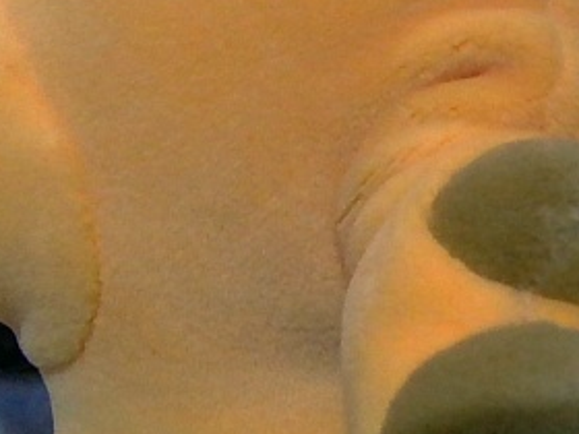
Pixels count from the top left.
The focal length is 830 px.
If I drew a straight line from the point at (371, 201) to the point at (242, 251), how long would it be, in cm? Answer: 2.4 centimeters
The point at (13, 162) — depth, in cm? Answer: 11.2 centimeters
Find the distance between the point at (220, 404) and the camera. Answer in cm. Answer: 10.6 centimeters
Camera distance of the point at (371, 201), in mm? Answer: 81 millimeters
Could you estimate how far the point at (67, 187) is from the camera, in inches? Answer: 4.4 inches
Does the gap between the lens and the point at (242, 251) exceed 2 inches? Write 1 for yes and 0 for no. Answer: 1
